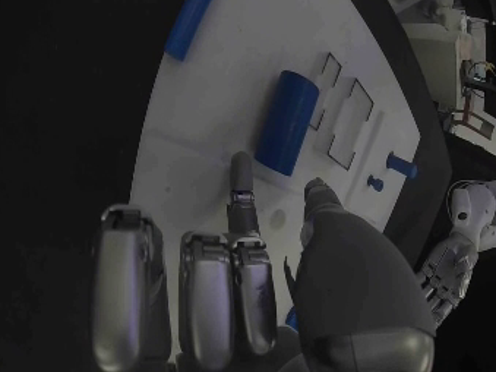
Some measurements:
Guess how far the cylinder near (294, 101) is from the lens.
5.0 inches.
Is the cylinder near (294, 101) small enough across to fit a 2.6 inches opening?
Yes.
